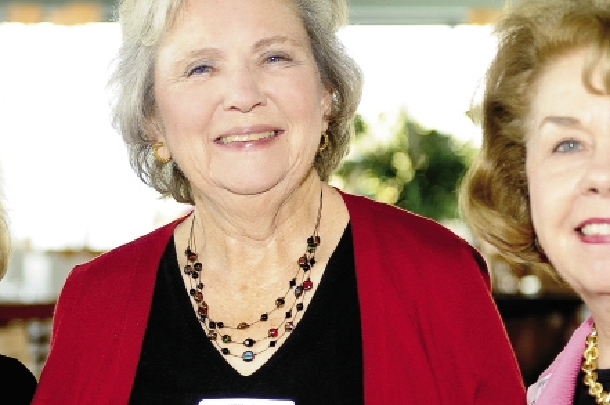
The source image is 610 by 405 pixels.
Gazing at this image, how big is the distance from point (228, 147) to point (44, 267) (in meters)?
9.15

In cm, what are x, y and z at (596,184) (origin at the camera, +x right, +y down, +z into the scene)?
(36, -2, 145)

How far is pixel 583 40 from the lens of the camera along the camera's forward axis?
1495mm

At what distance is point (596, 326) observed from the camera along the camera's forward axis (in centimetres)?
162

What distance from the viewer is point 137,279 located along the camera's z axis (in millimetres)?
2019

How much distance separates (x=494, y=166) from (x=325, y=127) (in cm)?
47

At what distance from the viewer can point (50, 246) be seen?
44.3 feet

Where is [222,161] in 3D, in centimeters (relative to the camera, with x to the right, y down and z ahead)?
(-14, -7, 193)

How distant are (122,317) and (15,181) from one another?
12.0 meters

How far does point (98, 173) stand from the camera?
45.5 ft

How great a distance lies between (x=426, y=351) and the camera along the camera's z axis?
6.10 feet

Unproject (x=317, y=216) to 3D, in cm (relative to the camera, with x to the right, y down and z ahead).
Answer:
(2, 3, 204)

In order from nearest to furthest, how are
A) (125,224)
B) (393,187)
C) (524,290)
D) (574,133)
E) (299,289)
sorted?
(574,133) < (299,289) < (393,187) < (524,290) < (125,224)

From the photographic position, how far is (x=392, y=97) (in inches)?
573

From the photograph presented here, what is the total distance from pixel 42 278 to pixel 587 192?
9660 mm

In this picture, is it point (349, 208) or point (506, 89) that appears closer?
point (506, 89)

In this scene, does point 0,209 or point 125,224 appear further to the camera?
point 125,224

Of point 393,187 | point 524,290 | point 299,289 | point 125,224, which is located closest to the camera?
point 299,289

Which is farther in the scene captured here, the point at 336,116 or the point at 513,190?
the point at 336,116

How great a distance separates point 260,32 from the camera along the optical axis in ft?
6.42

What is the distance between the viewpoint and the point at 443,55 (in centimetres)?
1505

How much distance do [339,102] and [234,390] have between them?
0.60 metres

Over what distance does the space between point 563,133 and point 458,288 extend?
18.6 inches
